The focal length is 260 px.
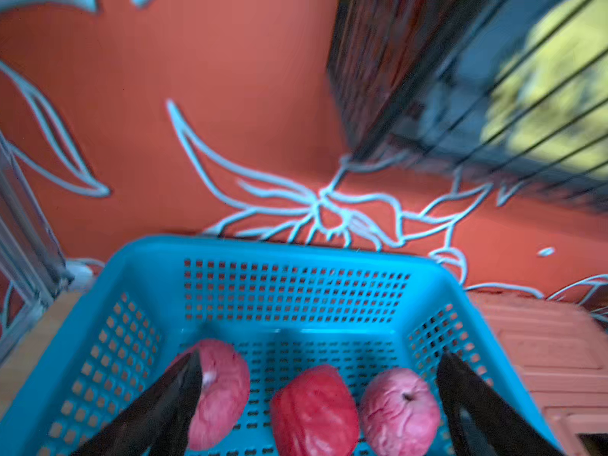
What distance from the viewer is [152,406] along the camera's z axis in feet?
0.24

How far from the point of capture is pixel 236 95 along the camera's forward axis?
211 millimetres

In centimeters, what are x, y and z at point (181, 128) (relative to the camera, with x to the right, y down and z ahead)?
(-10.6, -8.1, 22.8)

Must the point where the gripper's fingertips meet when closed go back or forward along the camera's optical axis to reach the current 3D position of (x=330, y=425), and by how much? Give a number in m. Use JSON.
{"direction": "forward", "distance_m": 0.104}

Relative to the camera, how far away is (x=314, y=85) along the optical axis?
8.09 inches

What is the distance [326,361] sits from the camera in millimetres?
302

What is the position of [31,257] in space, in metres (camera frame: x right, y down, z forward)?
(-0.288, 0.029, 0.295)

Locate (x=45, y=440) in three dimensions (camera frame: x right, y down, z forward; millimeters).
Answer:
(-146, 113, 160)

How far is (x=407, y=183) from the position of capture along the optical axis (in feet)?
0.86

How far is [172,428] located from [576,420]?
1.244ft

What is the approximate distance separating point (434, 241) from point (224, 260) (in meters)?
0.25

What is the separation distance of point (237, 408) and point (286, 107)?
0.23m

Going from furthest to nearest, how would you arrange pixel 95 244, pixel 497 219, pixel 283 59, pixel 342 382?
pixel 95 244 → pixel 497 219 → pixel 342 382 → pixel 283 59

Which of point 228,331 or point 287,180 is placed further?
point 228,331

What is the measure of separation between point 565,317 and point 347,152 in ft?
1.32

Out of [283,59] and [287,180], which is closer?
[283,59]

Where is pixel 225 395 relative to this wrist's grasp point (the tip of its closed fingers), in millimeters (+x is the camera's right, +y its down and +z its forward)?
(-66, 71, 106)

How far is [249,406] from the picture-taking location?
0.26 m

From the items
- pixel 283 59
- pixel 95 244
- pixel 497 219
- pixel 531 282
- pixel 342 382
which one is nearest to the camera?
pixel 283 59

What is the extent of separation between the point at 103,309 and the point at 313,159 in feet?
0.68

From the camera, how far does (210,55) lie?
0.637 ft

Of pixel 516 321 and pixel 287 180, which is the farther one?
pixel 516 321

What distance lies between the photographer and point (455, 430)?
8.2cm

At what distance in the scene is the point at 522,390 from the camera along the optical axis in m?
0.21

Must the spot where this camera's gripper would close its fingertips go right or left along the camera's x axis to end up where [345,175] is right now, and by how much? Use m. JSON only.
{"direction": "right", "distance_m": 0.036}

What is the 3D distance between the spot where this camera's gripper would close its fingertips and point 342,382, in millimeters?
156

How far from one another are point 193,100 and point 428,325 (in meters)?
0.33
